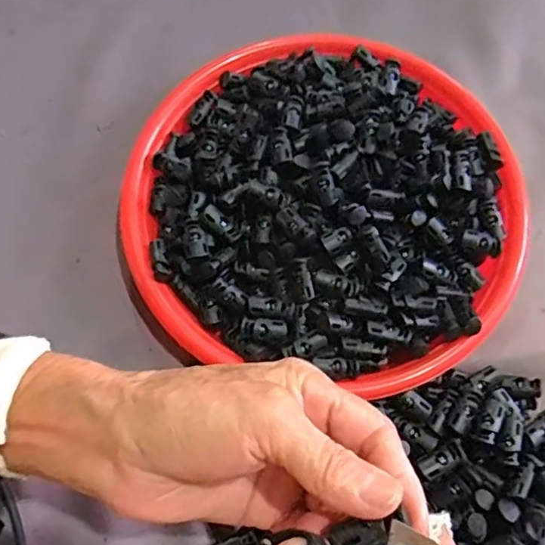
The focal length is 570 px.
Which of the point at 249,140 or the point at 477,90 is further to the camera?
the point at 477,90

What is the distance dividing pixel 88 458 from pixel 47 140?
0.27 meters

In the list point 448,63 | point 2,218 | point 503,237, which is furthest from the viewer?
point 448,63

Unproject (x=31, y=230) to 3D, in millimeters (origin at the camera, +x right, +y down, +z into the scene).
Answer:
(-160, -27, 392)

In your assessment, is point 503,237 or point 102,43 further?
point 102,43

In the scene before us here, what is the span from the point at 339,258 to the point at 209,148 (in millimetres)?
116

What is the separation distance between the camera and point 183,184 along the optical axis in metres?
0.37

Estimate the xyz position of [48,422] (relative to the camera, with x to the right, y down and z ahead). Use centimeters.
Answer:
(-8.4, 5.7, 21.8)

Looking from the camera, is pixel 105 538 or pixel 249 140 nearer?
pixel 105 538

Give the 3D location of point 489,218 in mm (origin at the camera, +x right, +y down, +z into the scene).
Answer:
(140, -35, 361)

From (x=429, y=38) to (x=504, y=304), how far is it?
0.22m

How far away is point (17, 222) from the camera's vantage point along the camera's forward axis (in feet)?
1.28

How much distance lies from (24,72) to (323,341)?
30.0 centimetres

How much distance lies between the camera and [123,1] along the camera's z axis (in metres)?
0.46

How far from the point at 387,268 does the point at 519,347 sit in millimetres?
98

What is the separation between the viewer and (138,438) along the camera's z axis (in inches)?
7.90

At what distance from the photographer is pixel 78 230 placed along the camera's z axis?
0.39 metres

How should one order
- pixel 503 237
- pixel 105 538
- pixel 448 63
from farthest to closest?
pixel 448 63, pixel 503 237, pixel 105 538

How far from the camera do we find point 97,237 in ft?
1.29

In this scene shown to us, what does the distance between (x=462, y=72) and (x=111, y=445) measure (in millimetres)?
372

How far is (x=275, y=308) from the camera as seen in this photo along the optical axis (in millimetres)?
339

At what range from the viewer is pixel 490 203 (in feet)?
1.18

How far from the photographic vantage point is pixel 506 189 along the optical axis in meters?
0.37
